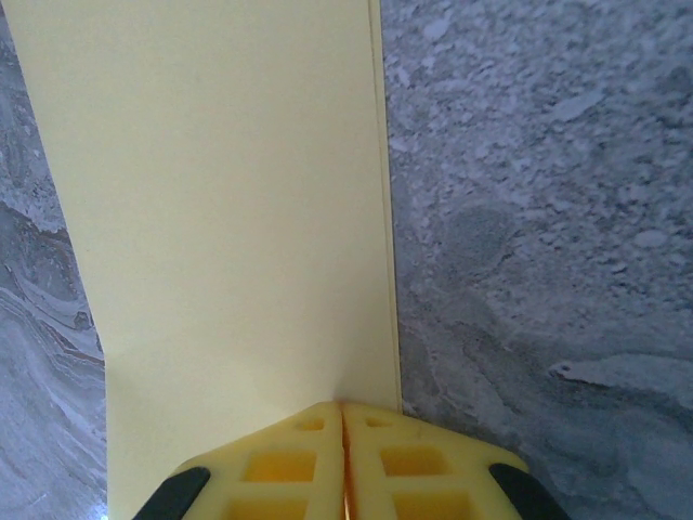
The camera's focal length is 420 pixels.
camera range gap the spot at (206, 312) over the spot at (657, 90): 5.0 cm
the spot at (284, 397) depth estimate: 9.7 cm
depth reading for the spot at (455, 194): 6.6 cm
